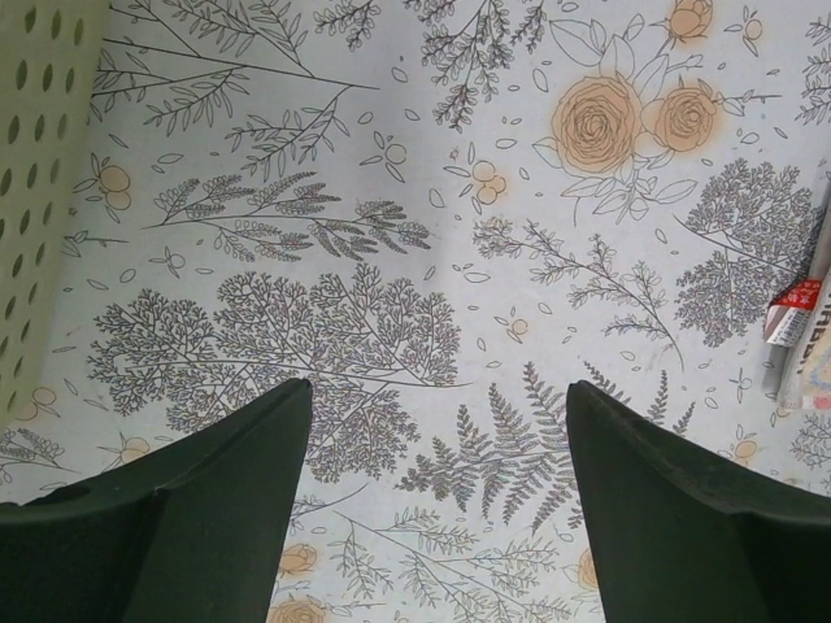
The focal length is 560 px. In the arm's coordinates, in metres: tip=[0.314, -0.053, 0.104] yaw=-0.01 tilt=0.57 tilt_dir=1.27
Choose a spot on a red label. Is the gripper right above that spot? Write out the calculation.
Red label: pixel (795, 312)
Spot straight below the gripper: (400, 289)
Gap right in the image ≈ 0.199 m
Gap up in the image ≈ -0.021 m
Image right, in the arm's axes = (cos(yaw), sin(yaw)) = (cos(-0.01), sin(-0.01)) = (1.000, -0.010)
Image up, in the arm's axes = (-sin(yaw), cos(yaw)) = (0.010, 1.000)
Move = gap right · image right + gap up · image up = 0.199 · (1.000, -0.010) + (-0.021) · (0.010, 1.000) = (0.199, -0.023) m
Goal = tip + move = (0.314, -0.053) + (0.199, -0.023) = (0.513, -0.076) m
Distance to move = √(0.199² + (-0.023)²) = 0.200 m
Lined up (within 0.02 m)? 0.200 ≥ 0.02, so no
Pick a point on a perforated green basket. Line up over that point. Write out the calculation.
Perforated green basket: pixel (12, 195)
Spot straight below the gripper: (400, 289)
Gap right in the image ≈ -0.116 m
Gap up in the image ≈ 0.048 m
Image right, in the arm's axes = (cos(yaw), sin(yaw)) = (cos(-0.01), sin(-0.01)) = (1.000, -0.010)
Image up, in the arm's axes = (-sin(yaw), cos(yaw)) = (0.010, 1.000)
Move = gap right · image right + gap up · image up = -0.116 · (1.000, -0.010) + 0.048 · (0.010, 1.000) = (-0.116, 0.049) m
Goal = tip + move = (0.314, -0.053) + (-0.116, 0.049) = (0.198, -0.004) m
Distance to move = √((-0.116)² + 0.049²) = 0.126 m
Lined up to begin with (within 0.02 m)? 0.126 ≥ 0.02, so no
